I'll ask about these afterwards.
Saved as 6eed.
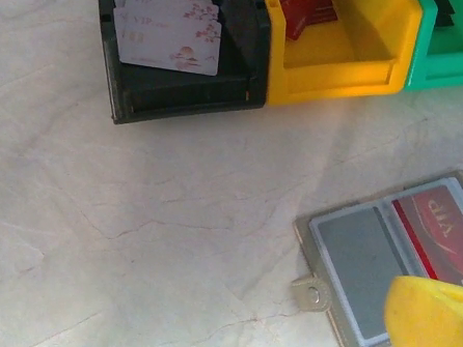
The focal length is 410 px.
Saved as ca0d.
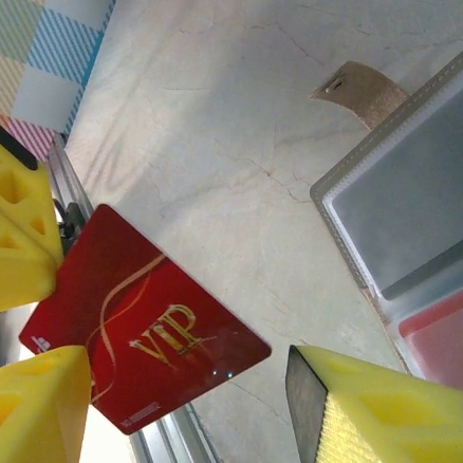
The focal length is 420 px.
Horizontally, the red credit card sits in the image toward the left.
